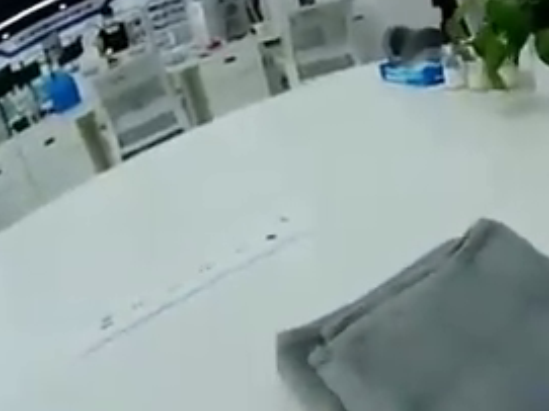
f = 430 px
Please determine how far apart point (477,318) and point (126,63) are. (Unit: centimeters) roughly 281.3 centimeters
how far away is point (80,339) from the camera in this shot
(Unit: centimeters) Its depth is about 42.1 centimeters.
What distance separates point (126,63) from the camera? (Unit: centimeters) Approximately 261.2 centimeters.
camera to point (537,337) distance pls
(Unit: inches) Maybe 8.1 inches.
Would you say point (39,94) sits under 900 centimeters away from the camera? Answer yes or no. yes
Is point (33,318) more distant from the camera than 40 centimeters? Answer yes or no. yes
